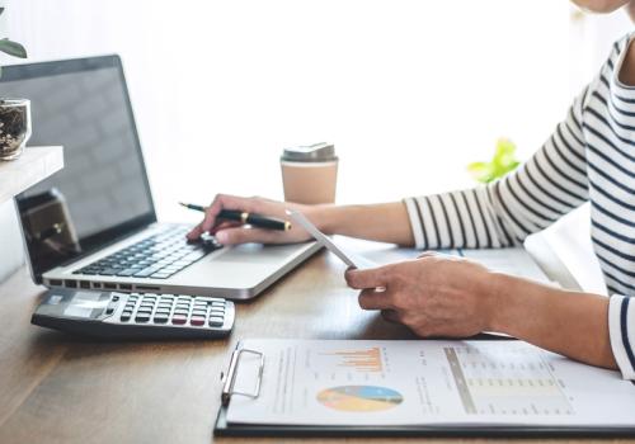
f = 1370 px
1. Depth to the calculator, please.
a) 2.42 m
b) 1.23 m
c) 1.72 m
b)
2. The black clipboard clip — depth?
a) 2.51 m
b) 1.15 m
b)
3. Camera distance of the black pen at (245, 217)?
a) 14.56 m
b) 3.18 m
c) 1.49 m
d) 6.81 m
c)
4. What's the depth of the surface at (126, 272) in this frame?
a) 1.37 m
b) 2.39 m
a)
